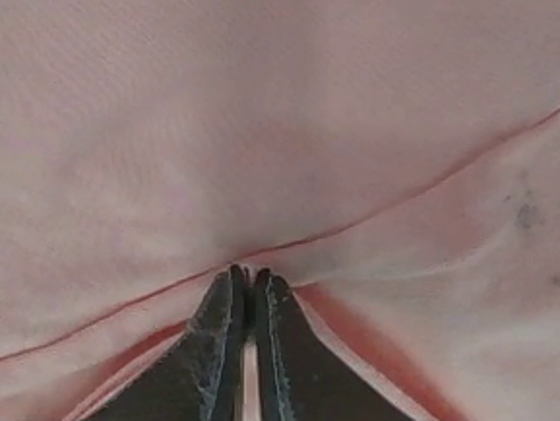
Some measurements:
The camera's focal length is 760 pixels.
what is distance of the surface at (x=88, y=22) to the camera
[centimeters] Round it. 14
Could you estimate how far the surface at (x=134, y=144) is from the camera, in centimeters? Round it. 15
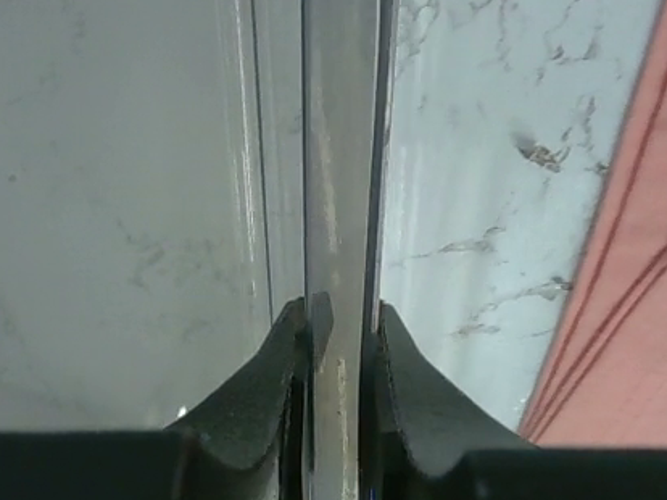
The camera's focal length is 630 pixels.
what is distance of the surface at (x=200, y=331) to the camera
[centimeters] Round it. 25
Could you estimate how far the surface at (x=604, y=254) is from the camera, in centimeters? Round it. 19
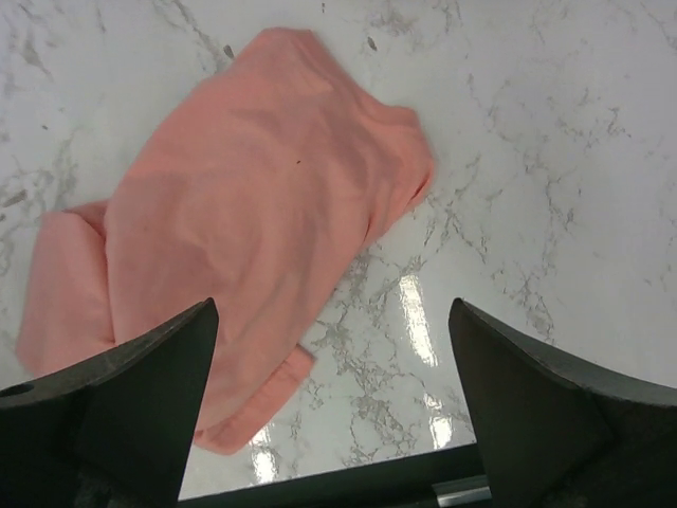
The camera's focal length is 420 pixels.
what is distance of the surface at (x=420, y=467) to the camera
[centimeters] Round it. 35
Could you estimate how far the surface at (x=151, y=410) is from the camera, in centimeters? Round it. 10
